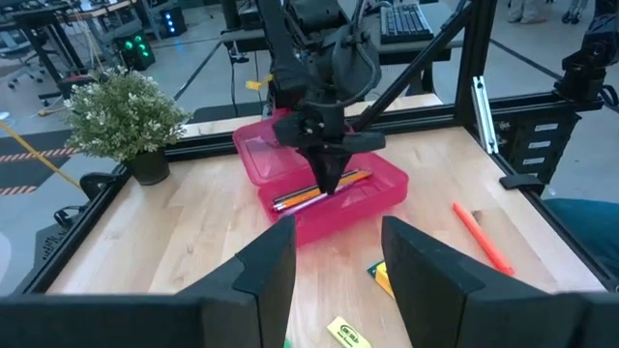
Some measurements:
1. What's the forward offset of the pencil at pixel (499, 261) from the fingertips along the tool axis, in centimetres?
22.3 cm
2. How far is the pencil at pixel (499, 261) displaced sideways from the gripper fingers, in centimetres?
Right by 21.6 cm
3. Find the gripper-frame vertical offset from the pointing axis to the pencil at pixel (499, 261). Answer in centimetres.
Down by 16.9 cm
